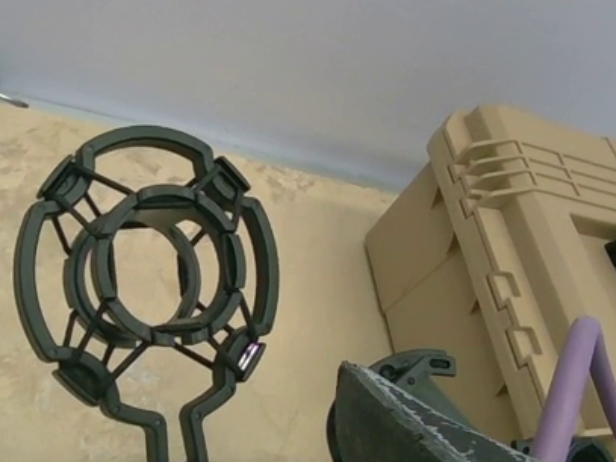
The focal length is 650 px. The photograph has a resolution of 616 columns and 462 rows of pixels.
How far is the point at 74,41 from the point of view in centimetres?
62.8

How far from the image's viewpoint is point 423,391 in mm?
371

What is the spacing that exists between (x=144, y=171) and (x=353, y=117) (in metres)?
0.26

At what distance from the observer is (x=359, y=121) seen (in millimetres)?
793

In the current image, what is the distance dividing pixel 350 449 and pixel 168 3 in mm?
568

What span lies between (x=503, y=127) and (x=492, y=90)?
0.20 meters

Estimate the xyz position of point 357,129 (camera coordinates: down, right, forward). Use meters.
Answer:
(-0.120, 0.055, 0.806)

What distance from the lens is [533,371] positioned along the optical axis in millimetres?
490

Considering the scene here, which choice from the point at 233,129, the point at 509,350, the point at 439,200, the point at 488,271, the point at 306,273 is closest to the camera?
the point at 509,350

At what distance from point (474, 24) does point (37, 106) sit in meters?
0.46

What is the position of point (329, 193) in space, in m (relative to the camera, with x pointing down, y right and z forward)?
(-0.044, 0.021, 0.793)

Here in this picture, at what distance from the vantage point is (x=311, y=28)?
0.67 meters

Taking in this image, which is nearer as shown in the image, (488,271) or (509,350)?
(509,350)

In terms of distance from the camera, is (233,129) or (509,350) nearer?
(509,350)

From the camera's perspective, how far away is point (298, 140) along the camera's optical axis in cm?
79.9

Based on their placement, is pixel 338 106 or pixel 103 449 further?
pixel 338 106

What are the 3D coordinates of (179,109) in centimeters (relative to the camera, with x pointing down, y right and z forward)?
(-13.6, -14.5, 72.4)

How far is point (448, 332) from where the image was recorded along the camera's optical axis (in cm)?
60.1

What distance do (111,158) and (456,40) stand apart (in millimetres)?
379

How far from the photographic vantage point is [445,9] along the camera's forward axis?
2.265 ft

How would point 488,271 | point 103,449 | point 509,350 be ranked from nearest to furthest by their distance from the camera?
point 103,449
point 509,350
point 488,271

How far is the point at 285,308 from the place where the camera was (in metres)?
0.65

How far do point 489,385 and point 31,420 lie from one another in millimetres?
359
